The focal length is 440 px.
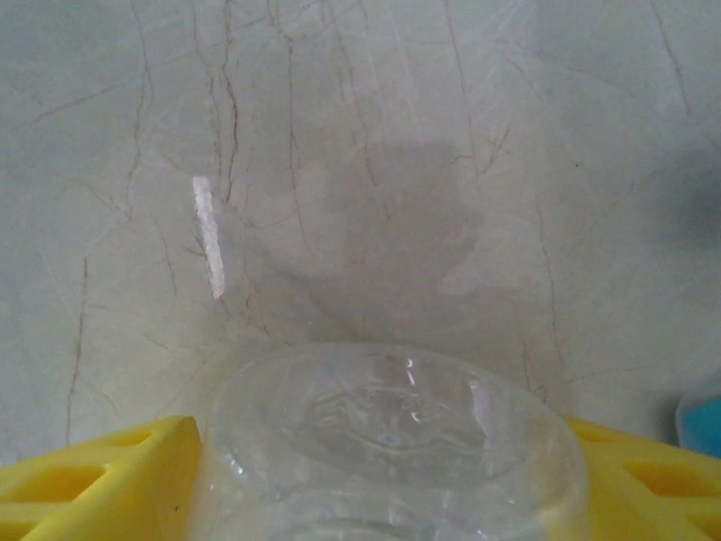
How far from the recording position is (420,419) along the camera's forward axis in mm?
89

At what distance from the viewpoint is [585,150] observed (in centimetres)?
9.2

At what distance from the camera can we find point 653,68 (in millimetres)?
88

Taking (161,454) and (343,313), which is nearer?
(161,454)

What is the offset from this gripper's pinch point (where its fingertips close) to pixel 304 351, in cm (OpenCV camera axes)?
(-1.3, -1.7, 1.1)

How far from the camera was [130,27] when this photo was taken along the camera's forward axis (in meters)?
0.093

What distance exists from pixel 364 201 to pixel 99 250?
63 mm

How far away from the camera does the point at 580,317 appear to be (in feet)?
0.322

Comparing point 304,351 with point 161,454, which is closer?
point 161,454

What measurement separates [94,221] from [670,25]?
0.423 feet

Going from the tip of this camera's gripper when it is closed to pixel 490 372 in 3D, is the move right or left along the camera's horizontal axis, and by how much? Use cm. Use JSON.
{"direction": "right", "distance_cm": 2.9}

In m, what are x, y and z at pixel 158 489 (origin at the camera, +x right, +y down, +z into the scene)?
(-0.034, 0.038, 0.076)

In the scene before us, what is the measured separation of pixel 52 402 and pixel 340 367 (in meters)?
0.076

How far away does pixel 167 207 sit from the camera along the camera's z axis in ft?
0.327

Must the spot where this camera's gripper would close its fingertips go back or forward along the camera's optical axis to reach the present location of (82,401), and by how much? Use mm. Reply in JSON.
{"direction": "forward", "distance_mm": 17}

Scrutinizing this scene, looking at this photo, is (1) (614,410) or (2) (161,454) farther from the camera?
(1) (614,410)

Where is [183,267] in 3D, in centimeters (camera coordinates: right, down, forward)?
(-4.0, -0.1, 10.2)

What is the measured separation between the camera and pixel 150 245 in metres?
0.102

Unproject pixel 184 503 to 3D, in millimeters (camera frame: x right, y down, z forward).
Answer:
(-34, 45, 86)

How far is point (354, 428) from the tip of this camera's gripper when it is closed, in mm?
7

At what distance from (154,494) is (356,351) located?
4.8 centimetres

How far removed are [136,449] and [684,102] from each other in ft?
0.405

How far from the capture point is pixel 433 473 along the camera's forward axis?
0.080m

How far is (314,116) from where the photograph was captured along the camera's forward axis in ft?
0.308
